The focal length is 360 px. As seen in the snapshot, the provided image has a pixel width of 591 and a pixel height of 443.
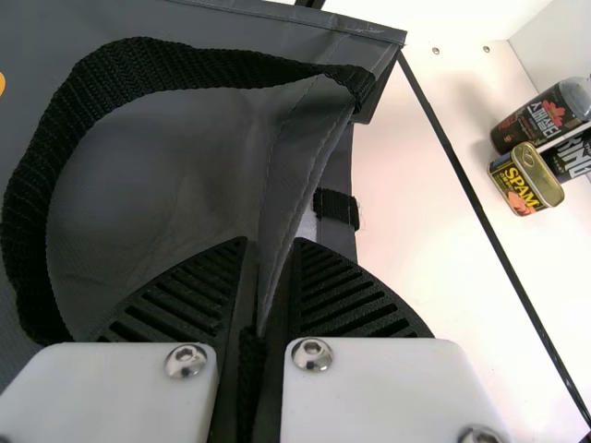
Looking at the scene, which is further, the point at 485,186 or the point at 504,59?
the point at 504,59

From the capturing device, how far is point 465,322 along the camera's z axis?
42.2 centimetres

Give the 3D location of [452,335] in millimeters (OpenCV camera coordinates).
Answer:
(178, 136, 407)

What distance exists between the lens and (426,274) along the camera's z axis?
0.42 metres

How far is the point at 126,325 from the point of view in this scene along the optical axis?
0.08m

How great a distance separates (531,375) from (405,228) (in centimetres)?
23.5

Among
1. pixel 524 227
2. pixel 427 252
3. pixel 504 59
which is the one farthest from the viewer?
pixel 504 59

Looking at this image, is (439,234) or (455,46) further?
(455,46)

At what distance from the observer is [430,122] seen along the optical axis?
1.700ft

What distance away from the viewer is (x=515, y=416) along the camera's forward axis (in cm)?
40.5

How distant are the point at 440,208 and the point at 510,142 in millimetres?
183

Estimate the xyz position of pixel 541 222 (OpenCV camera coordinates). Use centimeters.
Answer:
(37.4, 1.1, 54.2)

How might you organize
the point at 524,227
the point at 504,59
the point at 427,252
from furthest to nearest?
1. the point at 504,59
2. the point at 524,227
3. the point at 427,252

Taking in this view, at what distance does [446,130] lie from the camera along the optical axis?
1.722 ft

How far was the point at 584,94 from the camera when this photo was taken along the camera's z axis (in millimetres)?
471

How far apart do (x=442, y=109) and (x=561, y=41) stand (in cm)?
27.9

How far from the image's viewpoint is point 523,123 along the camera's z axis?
1.690ft

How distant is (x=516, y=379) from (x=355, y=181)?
30.3cm

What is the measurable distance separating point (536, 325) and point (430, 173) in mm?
241

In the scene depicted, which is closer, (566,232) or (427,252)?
(427,252)

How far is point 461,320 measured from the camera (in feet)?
1.38

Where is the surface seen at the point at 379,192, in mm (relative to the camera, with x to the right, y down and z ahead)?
(103, -29, 438)

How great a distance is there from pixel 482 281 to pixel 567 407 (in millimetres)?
180
